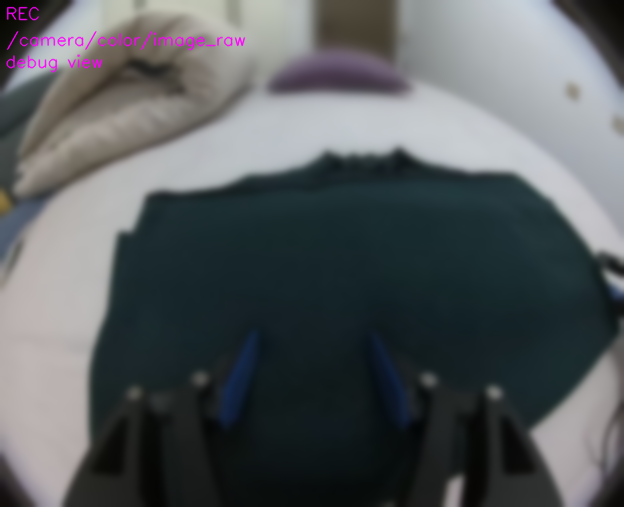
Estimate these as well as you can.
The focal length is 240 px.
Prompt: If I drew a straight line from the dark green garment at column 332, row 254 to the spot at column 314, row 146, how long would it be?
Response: 210 millimetres

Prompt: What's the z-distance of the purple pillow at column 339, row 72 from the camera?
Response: 490 millimetres

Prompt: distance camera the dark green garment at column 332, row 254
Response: 145 millimetres

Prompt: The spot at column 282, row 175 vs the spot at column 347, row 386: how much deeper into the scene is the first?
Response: 126 millimetres

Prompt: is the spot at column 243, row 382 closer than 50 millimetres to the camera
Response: no

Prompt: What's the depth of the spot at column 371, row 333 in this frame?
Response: 108 millimetres

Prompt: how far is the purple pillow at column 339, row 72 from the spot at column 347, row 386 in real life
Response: 716 millimetres

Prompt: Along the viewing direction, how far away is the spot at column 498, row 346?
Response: 101 millimetres

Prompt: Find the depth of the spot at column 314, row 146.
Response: 288 millimetres

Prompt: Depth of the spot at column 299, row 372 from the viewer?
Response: 103 millimetres

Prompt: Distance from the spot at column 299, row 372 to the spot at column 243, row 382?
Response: 29 millimetres

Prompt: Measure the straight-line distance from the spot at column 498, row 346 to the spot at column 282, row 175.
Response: 231 millimetres

